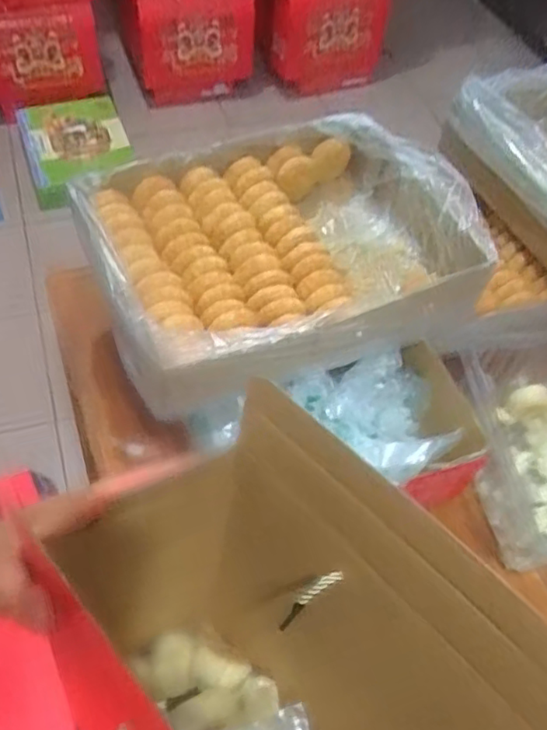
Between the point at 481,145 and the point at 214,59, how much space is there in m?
1.79

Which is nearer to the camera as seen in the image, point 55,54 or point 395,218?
point 395,218

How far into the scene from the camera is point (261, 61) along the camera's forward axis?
103.75 inches

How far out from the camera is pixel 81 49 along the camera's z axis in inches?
93.21

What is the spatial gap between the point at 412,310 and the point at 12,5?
2.09 metres

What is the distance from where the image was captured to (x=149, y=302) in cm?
73.9

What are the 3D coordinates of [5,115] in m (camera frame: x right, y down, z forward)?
(-1.043, -0.938, 2.528)

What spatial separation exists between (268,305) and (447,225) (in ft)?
0.86

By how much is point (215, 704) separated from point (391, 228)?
70.6cm

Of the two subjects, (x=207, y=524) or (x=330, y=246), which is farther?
(x=330, y=246)

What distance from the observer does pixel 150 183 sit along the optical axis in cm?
85.8

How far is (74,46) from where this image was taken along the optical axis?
2356 millimetres

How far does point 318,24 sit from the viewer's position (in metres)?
2.66

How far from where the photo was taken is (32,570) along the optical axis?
27.5cm

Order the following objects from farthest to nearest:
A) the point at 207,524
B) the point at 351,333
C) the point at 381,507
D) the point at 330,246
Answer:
the point at 330,246
the point at 351,333
the point at 207,524
the point at 381,507

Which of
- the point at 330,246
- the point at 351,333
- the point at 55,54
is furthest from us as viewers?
the point at 55,54

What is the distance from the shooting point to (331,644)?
18.01 inches

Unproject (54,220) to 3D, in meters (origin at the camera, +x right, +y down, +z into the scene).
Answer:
(-0.734, -0.464, 2.124)

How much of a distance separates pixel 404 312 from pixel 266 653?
17.28 inches

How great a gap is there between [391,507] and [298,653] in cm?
25.6

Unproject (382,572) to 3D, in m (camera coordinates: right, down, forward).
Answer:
(0.057, 0.110, 0.313)

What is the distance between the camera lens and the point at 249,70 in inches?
104.87

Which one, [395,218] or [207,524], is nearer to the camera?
[207,524]
